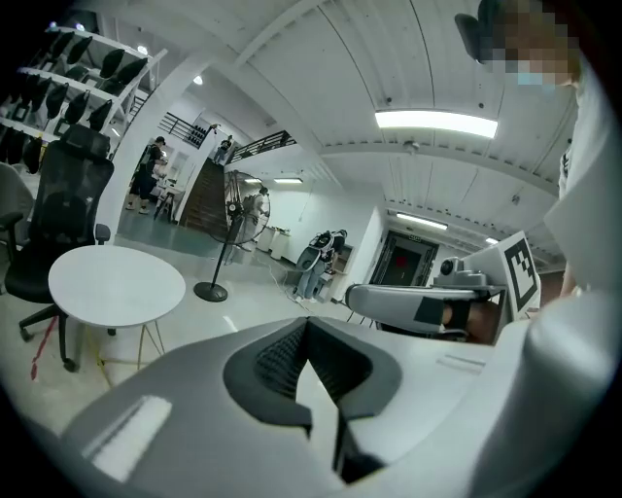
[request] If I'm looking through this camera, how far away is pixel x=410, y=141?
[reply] About 1.456 meters.
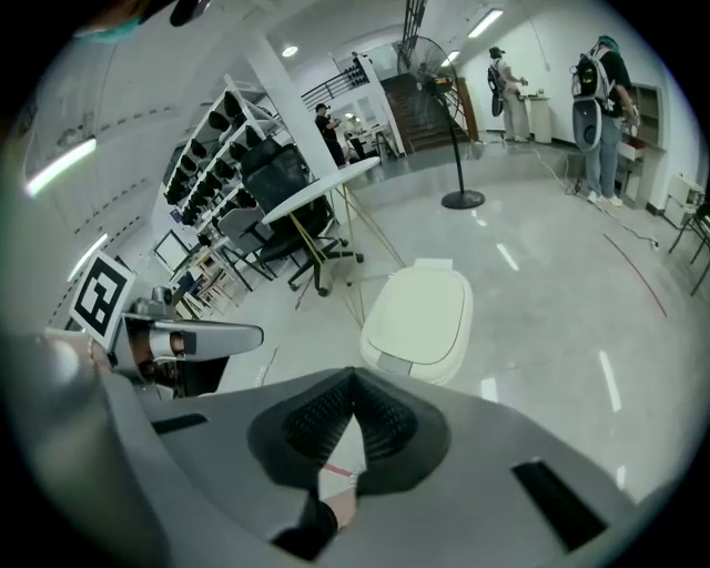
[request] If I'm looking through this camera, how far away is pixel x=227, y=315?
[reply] About 1.660 meters.
